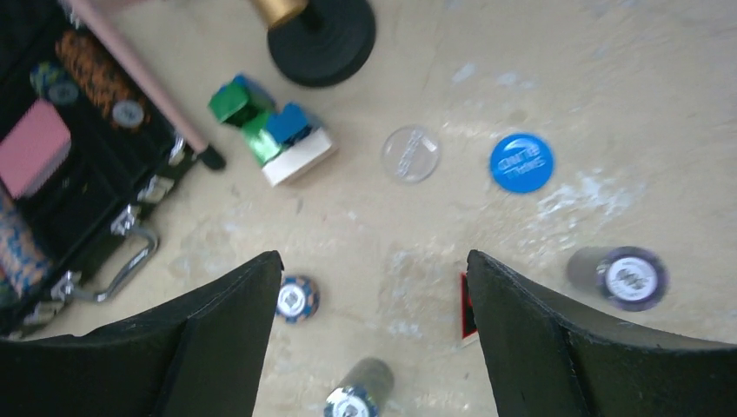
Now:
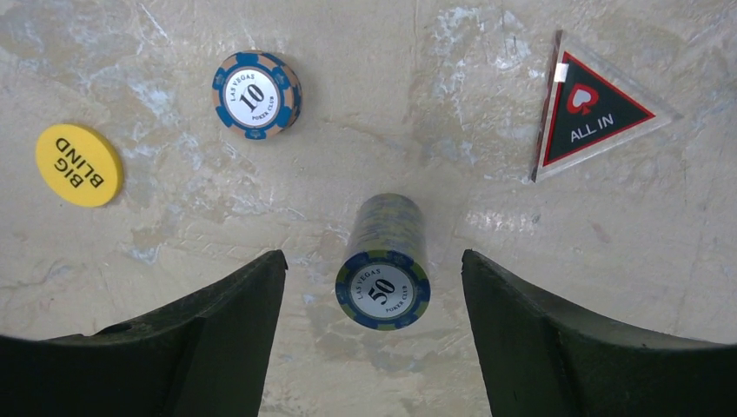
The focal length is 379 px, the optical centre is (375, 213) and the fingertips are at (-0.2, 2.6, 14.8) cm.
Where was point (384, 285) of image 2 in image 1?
[351, 413]
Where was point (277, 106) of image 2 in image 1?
[304, 304]
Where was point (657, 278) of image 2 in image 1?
out of view
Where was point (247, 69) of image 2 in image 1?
[289, 285]
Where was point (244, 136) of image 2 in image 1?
[285, 321]
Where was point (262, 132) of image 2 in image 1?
[295, 319]
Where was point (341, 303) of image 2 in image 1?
out of view
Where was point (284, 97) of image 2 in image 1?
[308, 299]
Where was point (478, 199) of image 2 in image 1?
[426, 361]
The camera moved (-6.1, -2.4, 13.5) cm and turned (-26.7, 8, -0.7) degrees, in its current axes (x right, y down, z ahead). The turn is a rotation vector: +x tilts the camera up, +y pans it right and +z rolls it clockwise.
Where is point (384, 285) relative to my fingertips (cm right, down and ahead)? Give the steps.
In image 1: (351, 413)
Lens distortion: small
With the camera's turn undone = (351, 413) rotated by (26.7, -8, 0.7) degrees = (301, 221)
Shift in x = 301 - 384 = -83 px
Pixels from centre = 301 - 375 = -74 px
Depth = (focal length × move right - pixels from centre × move ahead) / shift = (379 × (-6.1) - (-74) × 13.5) / (-83) = (-2311.9 - (-999)) / (-83) = -1312.9 / (-83) = 15.8 cm
Right of the camera = (x - centre x) × depth / focal length = (384 - 375) × 15.8 / 379 = 0.4 cm
Down from the camera = (y - centre y) × depth / focal length = (285 - 213) × 15.8 / 379 = 3.0 cm
Offset = (right, down, depth) - fingertips = (0.4, 3.0, 15.8) - (-0.2, 2.6, 14.8) = (0.6, 0.4, 1.0) cm
Is that point where the fingertips would close? yes
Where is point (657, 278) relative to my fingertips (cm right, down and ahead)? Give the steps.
In image 1: out of view, so can't triangulate
Estimated depth ≈ 21.1 cm
Right of the camera ≈ 15.9 cm
Down from the camera ≈ 3.7 cm
Offset = (right, down, depth) - fingertips = (15.9, 3.7, 21.1) - (-0.2, 2.6, 14.8) = (16.1, 1.1, 6.3) cm
Is that point where the fingertips would close? no
